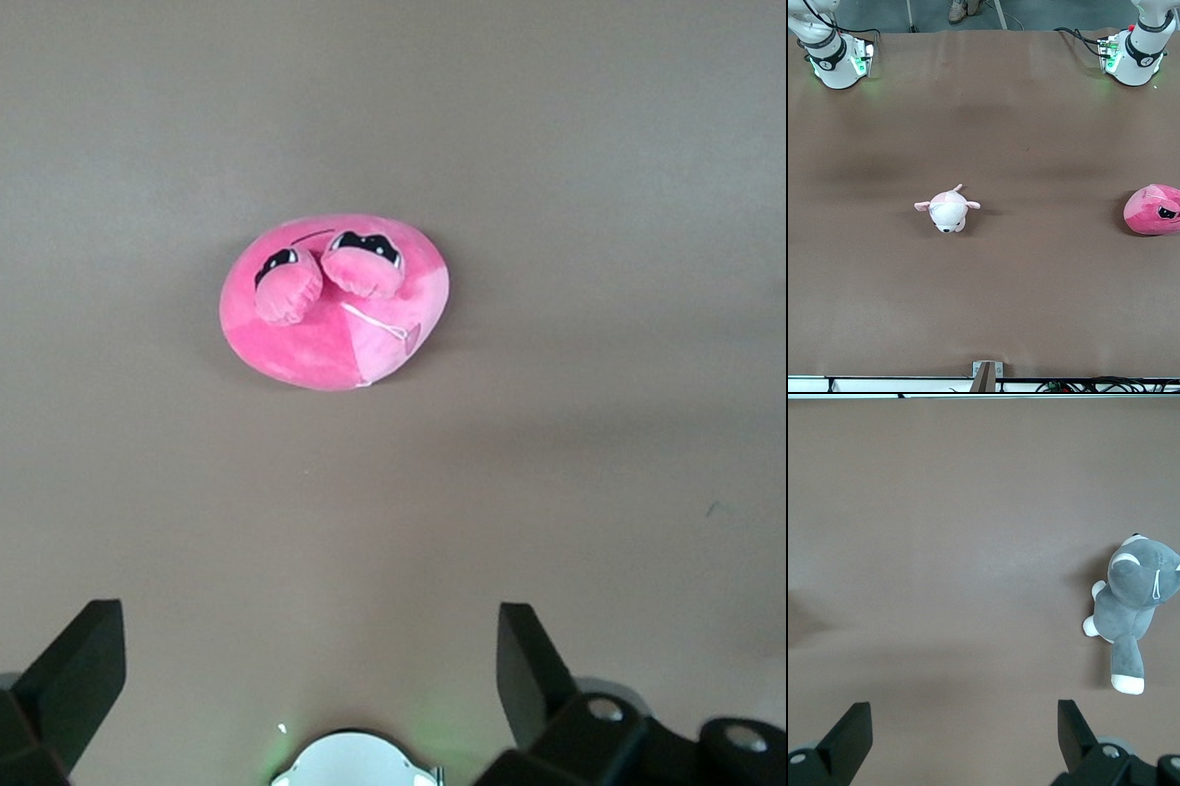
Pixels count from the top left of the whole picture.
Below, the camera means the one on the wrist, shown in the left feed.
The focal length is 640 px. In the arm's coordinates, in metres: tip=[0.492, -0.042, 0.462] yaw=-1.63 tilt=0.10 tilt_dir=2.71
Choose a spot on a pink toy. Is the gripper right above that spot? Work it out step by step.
Pink toy: at (335, 304)
Spot straight below the gripper: (357, 377)
Offset right in the image ≈ -0.012 m
Offset up in the image ≈ 0.076 m
Image right, in the arm's axes = (cos(yaw), sin(yaw)) = (cos(-1.63), sin(-1.63)) = (-0.059, -0.998)
Image up, in the arm's axes = (-sin(yaw), cos(yaw)) = (0.998, -0.059)
Move = offset right × image right + offset up × image up = -0.012 × (-0.059, -0.998) + 0.076 × (0.998, -0.059) = (0.077, 0.007) m
Target = tip + move = (0.492, -0.042) + (0.077, 0.007) = (0.569, -0.035) m
Length of the move = √(0.077² + 0.007²) = 0.077 m
Lined up (within 0.02 m)? 0.077 ≥ 0.02, so no
